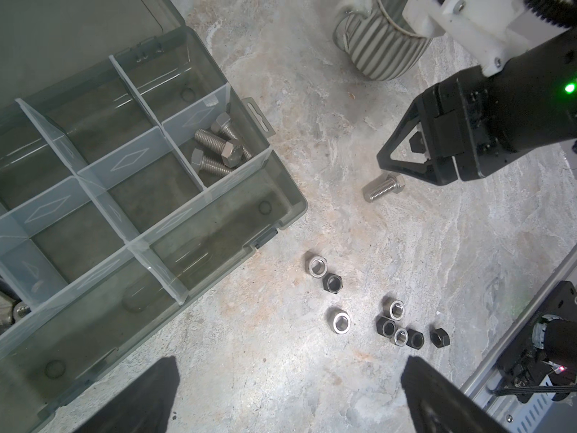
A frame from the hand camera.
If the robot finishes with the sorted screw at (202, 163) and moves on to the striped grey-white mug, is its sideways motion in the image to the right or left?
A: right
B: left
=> A: right
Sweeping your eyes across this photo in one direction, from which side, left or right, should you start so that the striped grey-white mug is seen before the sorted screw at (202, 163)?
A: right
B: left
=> A: right
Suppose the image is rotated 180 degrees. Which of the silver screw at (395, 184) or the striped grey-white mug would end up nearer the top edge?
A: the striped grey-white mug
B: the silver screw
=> B: the silver screw
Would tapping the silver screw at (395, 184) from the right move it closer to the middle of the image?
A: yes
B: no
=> A: yes
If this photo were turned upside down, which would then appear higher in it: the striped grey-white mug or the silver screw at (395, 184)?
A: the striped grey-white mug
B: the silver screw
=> B: the silver screw
